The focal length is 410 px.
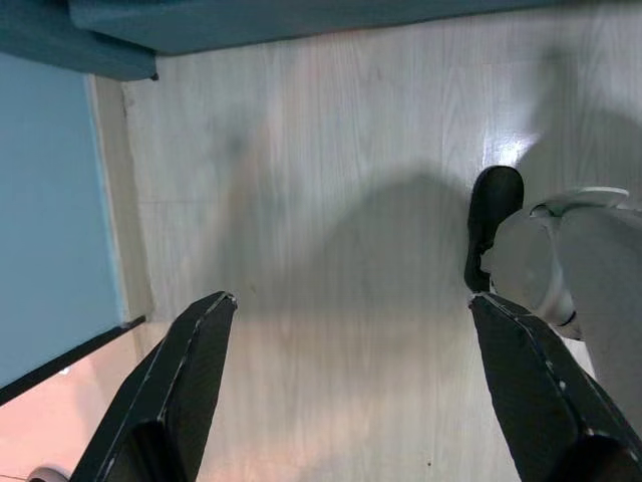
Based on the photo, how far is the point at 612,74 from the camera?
538mm

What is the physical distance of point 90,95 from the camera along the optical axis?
633mm

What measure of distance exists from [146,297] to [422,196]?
52.6 cm

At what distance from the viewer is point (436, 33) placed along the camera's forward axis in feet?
1.909

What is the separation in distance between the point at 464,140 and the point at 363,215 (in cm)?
18.5

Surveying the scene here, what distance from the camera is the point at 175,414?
0.069 meters

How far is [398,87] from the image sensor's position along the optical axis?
603 mm

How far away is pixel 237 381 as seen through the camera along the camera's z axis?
754 millimetres

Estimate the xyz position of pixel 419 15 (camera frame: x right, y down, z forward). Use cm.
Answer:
(13.1, -30.5, 55.3)

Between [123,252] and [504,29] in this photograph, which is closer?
[504,29]

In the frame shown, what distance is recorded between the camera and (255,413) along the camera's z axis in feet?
2.474

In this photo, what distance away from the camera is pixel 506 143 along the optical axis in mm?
584

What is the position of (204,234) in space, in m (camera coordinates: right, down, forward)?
(-0.210, -0.010, 0.718)

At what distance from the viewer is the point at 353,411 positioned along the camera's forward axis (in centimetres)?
71.4

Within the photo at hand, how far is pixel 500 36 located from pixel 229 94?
1.369 feet

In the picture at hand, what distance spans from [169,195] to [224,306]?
2.204 ft

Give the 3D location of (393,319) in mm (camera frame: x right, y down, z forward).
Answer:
(114, 129, 666)

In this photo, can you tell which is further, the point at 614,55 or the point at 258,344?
the point at 258,344

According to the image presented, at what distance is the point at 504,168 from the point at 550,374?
566 mm

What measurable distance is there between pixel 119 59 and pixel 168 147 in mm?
151

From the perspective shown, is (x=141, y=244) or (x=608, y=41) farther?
(x=141, y=244)
